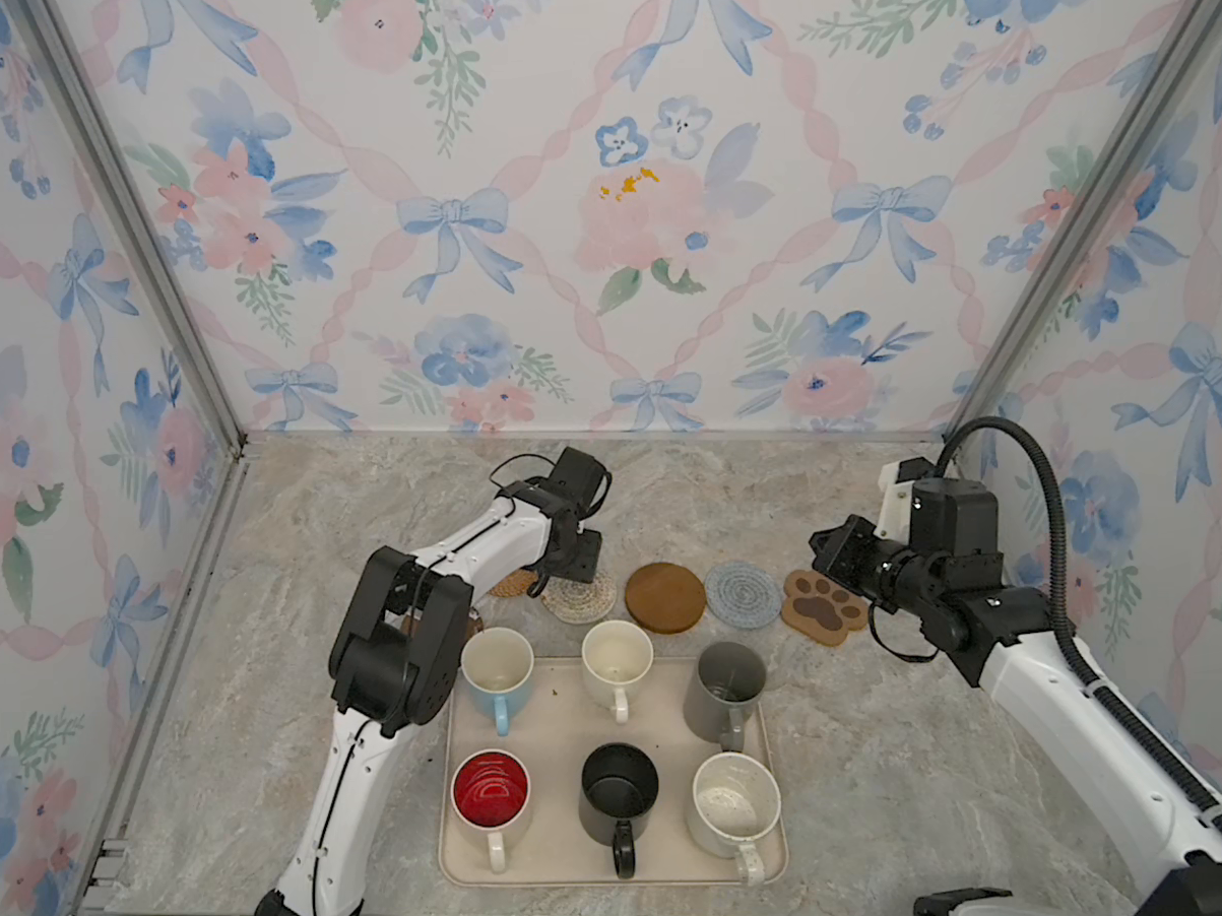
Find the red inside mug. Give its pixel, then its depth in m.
(491, 787), 0.849 m
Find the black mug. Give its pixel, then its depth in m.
(617, 793), 0.860 m
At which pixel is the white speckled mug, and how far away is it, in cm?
(734, 800), 85.2 cm
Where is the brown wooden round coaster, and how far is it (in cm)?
(664, 597), 104.2 cm
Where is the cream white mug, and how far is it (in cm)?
(616, 653), 92.8 cm
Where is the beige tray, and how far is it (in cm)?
(552, 851), 83.3 cm
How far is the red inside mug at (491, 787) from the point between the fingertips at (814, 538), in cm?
45.4
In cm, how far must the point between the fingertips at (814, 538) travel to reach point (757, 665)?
15.6
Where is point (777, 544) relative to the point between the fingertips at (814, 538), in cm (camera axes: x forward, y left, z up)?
26.2, -3.7, -1.7
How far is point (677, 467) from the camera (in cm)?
119.8
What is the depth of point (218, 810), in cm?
86.2
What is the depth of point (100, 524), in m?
0.905
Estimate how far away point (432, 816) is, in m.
0.852
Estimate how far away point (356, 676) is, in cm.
62.0
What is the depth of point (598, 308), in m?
1.083
